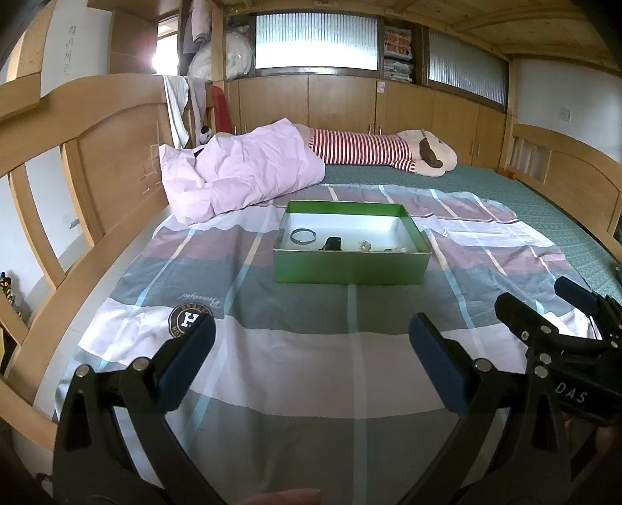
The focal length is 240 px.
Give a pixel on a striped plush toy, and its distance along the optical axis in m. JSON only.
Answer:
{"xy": [389, 150], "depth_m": 1.054}

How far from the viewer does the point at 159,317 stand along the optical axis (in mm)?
334

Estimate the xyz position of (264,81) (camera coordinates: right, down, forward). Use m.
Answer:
(-0.252, -0.893, 1.051)

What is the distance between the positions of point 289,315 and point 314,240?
219 mm

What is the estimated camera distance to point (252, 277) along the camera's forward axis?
1.420 feet

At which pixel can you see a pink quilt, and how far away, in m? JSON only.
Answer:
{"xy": [241, 171], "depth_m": 0.662}

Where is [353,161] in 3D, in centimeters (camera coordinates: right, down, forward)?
(20.1, -40.8, 107.9)

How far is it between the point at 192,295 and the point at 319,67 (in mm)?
1332

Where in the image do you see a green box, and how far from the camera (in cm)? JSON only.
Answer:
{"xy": [350, 268], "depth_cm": 39.8}

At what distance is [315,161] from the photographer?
79.8 cm

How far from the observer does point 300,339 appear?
324mm

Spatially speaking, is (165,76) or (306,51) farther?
(306,51)

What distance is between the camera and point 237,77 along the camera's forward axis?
103.5 centimetres

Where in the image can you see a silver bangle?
(302, 235)

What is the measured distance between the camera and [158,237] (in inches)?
21.18

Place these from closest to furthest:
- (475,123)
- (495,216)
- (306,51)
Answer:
(495,216), (306,51), (475,123)

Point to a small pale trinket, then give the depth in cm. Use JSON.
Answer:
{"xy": [364, 244], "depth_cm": 52.3}

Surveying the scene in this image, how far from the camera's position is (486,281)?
0.397 meters

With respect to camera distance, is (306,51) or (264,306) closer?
(264,306)

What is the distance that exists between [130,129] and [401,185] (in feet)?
3.068

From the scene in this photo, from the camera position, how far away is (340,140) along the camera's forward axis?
41.87 inches

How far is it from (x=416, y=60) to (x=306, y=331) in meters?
1.703
